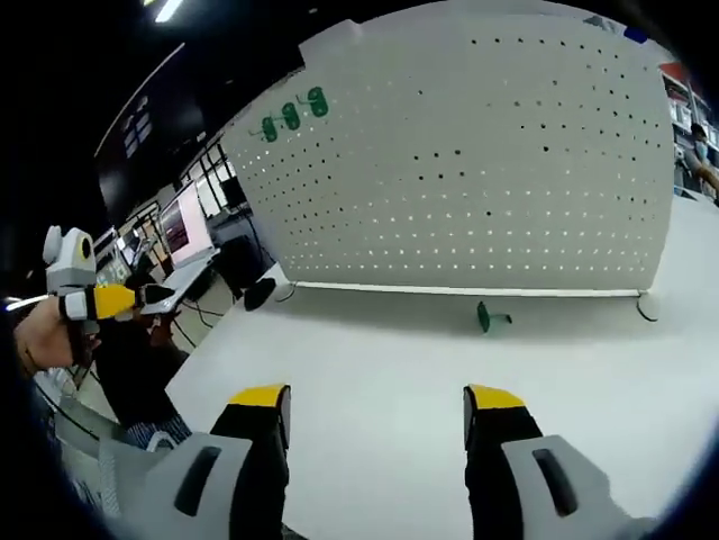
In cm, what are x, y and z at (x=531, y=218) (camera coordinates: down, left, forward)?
(-6.9, -18.9, 23.3)

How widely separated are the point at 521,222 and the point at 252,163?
433 millimetres

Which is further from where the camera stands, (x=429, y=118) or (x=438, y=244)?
(x=438, y=244)

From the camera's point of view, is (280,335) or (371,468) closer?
(371,468)

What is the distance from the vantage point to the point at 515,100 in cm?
16.1

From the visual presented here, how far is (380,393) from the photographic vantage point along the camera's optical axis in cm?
25.1

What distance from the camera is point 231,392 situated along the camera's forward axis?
0.30 meters

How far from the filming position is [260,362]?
344 millimetres

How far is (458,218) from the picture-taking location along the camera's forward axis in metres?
0.28

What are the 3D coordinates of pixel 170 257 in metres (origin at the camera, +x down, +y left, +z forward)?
(-0.078, 0.810, 0.684)

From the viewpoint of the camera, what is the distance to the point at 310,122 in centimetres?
26.6

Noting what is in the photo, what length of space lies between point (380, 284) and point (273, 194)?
0.25m

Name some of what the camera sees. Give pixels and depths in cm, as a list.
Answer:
- hook (484, 317): 27.5 cm
- pegboard (472, 158): 22.4 cm

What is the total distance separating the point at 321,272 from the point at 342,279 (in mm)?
46

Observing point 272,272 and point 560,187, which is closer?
point 560,187

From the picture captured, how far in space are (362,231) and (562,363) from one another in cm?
32.6

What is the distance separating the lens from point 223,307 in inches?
90.18

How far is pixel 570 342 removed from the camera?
207mm
